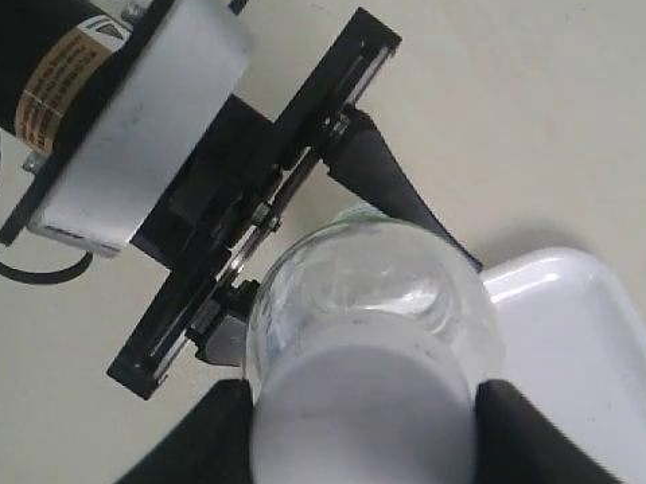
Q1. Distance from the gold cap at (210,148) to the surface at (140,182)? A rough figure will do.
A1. This photo doesn't show any gold cap.

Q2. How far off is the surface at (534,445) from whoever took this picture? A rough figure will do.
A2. 88 mm

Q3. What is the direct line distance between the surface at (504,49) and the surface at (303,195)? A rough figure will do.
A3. 145 mm

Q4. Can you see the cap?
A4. yes

